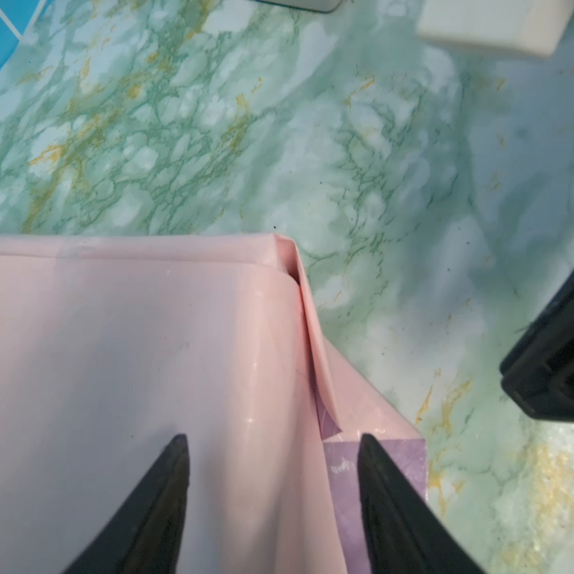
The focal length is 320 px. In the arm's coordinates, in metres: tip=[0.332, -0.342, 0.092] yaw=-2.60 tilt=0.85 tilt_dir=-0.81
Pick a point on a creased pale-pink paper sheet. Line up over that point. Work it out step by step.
Creased pale-pink paper sheet: pixel (25, 359)
Where the gripper would land: (272, 448)
Offset right in the image ≈ -0.097 m
Offset up in the image ≈ 0.028 m
Image right, in the arm's axes = (cos(yaw), sin(yaw)) = (cos(-2.60), sin(-2.60)) = (-0.857, -0.516)
Image up, in the arm's axes = (-sin(yaw), cos(yaw)) = (0.516, -0.857)
Move = offset right × image right + offset up × image up = -0.097 × (-0.857, -0.516) + 0.028 × (0.516, -0.857) = (0.098, 0.026) m
Goal = tip + move = (0.332, -0.342) + (0.098, 0.026) = (0.430, -0.316) m
Distance to move = √(0.098² + 0.026²) = 0.101 m
Lined up before the move (within 0.02 m)? 0.101 ≥ 0.02, so no
